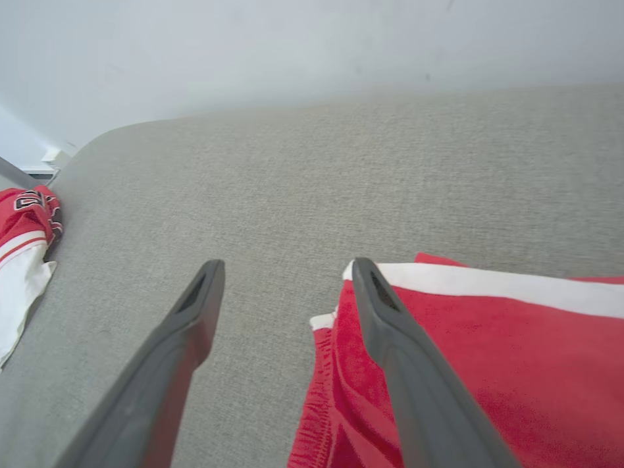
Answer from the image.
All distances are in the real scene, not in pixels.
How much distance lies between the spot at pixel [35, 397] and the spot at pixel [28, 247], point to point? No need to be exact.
167 millimeters.

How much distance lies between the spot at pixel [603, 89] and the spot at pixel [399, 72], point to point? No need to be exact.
268 millimeters.

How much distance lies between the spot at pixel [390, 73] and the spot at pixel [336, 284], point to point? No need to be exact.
376 millimeters.

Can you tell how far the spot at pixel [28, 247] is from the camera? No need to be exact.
339 millimeters.

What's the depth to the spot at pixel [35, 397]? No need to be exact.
265 millimeters.

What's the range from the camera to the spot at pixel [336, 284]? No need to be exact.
215 millimeters.

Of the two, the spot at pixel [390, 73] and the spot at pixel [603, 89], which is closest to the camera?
The spot at pixel [603, 89].

